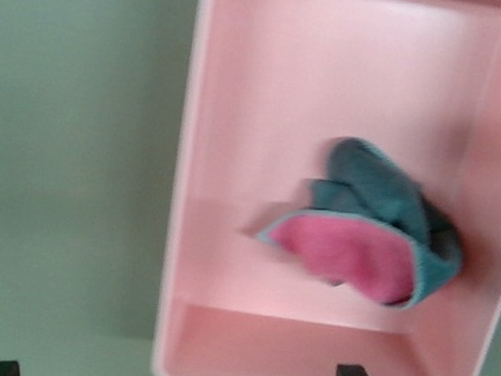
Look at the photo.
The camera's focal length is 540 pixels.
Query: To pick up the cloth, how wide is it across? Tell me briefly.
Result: roughly 0.127 metres
